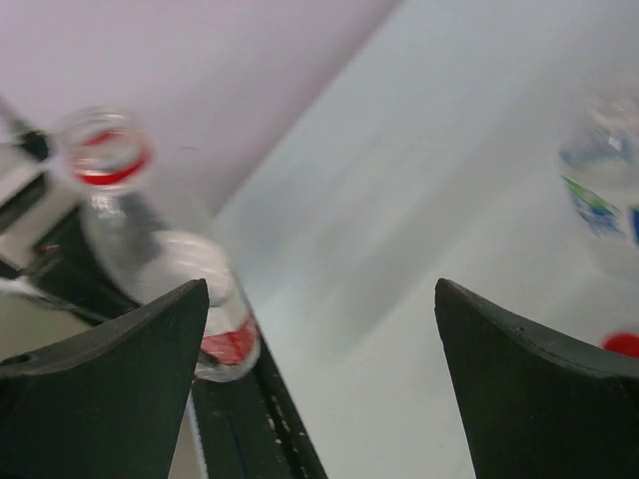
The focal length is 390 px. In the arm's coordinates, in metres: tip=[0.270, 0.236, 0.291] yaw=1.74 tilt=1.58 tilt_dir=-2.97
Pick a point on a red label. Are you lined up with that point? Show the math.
Red label: pixel (230, 348)
Spot straight below the gripper: (518, 430)
Gap right in the image ≈ -0.121 m
Gap up in the image ≈ 0.028 m
Image right, in the arm's axes = (cos(yaw), sin(yaw)) = (cos(1.74), sin(1.74)) = (-0.168, 0.986)
Image up, in the arm's axes = (-sin(yaw), cos(yaw)) = (-0.986, -0.168)
Move = gap right × image right + gap up × image up = -0.121 × (-0.168, 0.986) + 0.028 × (-0.986, -0.168) = (-0.007, -0.124) m
Goal = tip + move = (0.270, 0.236) + (-0.007, -0.124) = (0.263, 0.112) m
Distance to move = √((-0.007)² + (-0.124)²) = 0.124 m
Lined up (within 0.02 m)? 0.124 ≥ 0.02, so no
